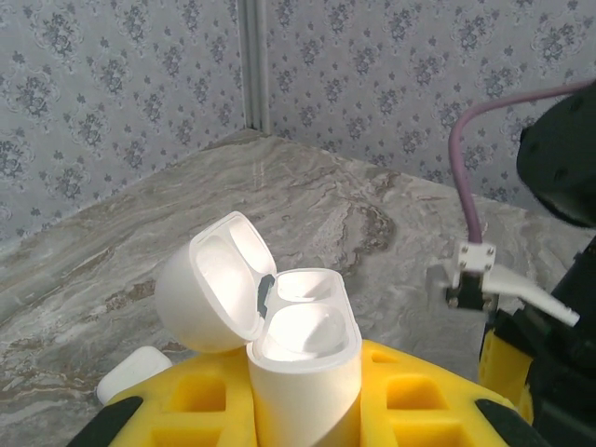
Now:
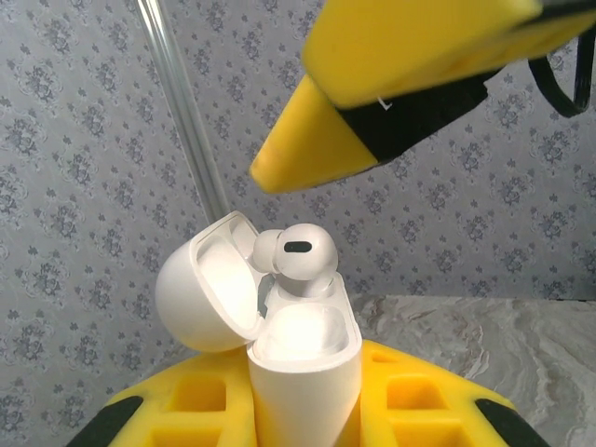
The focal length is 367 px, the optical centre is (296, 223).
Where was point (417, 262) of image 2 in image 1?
[445, 151]
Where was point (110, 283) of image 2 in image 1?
[124, 67]
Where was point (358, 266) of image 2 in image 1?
[381, 139]
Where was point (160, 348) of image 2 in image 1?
[163, 157]
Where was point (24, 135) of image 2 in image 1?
out of view
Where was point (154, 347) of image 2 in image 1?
[157, 154]
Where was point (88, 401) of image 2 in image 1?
[85, 179]
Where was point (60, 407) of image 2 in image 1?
[57, 173]
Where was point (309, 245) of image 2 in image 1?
moved
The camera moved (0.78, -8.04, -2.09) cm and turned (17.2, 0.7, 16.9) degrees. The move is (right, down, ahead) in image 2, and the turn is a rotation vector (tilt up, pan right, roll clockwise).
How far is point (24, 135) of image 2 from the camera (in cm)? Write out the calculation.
Match in image 1: out of view, so can't triangulate
Depth by eye: about 49.9 cm
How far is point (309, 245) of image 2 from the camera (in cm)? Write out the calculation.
Match in image 1: it moved, so can't triangulate
Depth by eye: about 8.3 cm
